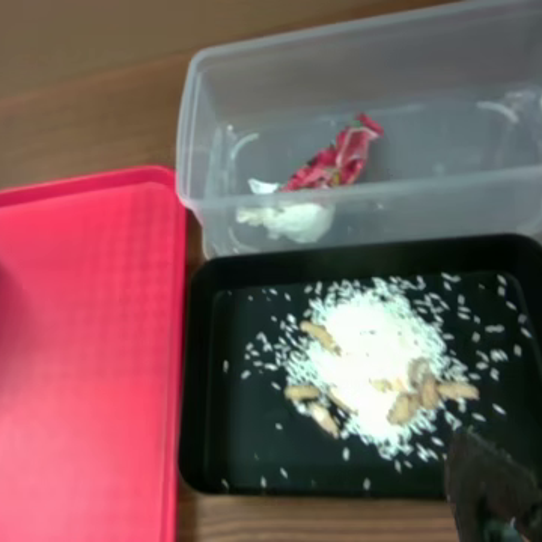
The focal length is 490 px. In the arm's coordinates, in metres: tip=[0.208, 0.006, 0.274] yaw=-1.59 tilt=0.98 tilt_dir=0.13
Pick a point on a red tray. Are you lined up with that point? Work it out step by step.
Red tray: at (39, 348)
Where the gripper would land, going straight down: (299, 526)
Offset right in the image ≈ -0.227 m
Offset up in the image ≈ 0.149 m
Image right, in the arm's axes = (cos(yaw), sin(yaw)) = (cos(-1.59), sin(-1.59)) = (-0.019, -1.000)
Image up, in the arm's axes = (-sin(yaw), cos(yaw)) = (1.000, -0.019)
Move = offset right × image right + offset up × image up = -0.227 × (-0.019, -1.000) + 0.149 × (1.000, -0.019) = (0.153, 0.224) m
New position = tip + move = (0.208, 0.006) + (0.153, 0.224) = (0.361, 0.230) m
Distance to move = √(0.153² + 0.224²) = 0.271 m
Lined up (within 0.02 m)? 0.271 ≥ 0.02, so no
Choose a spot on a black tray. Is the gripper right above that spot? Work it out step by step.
Black tray: at (237, 452)
Where the gripper would land, going straight down: (299, 526)
Offset right in the image ≈ -0.042 m
Offset up in the image ≈ 0.050 m
Image right, in the arm's axes = (cos(yaw), sin(yaw)) = (cos(-1.59), sin(-1.59)) = (-0.019, -1.000)
Image up, in the arm's axes = (-sin(yaw), cos(yaw)) = (1.000, -0.019)
Move = offset right × image right + offset up × image up = -0.042 × (-0.019, -1.000) + 0.050 × (1.000, -0.019) = (0.051, 0.041) m
New position = tip + move = (0.208, 0.006) + (0.051, 0.041) = (0.259, 0.047) m
Distance to move = √(0.051² + 0.041²) = 0.065 m
Lined up (within 0.02 m)? 0.065 ≥ 0.02, so no
